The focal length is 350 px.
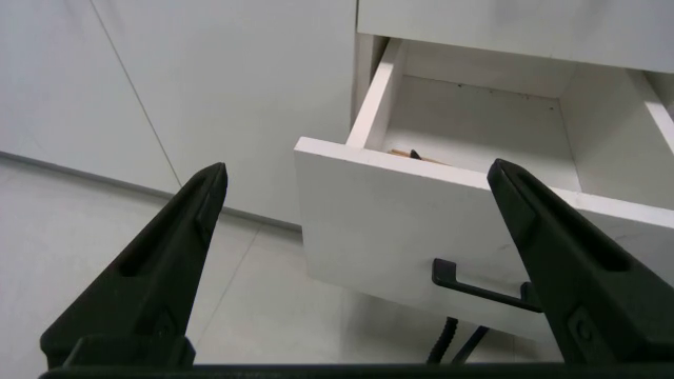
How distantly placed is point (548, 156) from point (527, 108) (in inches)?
4.16

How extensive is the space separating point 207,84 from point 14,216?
2.278ft

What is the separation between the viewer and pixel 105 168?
0.747 meters

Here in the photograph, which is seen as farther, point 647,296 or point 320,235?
point 320,235

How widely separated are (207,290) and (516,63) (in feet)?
2.345

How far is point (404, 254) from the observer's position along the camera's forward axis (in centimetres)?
31.8

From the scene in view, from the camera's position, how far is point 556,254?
0.091m

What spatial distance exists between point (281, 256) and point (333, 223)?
0.477 m

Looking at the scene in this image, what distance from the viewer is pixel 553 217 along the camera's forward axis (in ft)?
0.319

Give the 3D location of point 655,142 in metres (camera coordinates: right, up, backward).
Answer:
(0.332, 0.050, -0.354)

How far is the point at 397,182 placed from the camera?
0.249 meters

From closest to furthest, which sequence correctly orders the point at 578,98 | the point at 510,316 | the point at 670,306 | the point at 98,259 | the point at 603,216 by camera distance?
the point at 670,306 < the point at 603,216 < the point at 510,316 < the point at 578,98 < the point at 98,259

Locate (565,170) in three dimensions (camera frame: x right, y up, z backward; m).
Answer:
(0.323, 0.030, -0.482)

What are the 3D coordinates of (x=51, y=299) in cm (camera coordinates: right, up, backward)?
(-58.5, -22.3, -69.4)

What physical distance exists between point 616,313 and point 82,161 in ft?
3.045

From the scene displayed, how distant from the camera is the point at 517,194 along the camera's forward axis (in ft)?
0.357

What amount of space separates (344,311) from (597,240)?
2.109 feet

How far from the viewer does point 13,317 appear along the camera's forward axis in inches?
26.50

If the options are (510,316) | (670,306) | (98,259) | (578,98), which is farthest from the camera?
(98,259)

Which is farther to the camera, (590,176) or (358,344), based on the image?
(358,344)

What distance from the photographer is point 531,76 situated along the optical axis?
55.8 cm

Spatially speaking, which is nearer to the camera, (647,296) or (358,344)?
(647,296)

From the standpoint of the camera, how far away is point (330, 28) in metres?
0.406
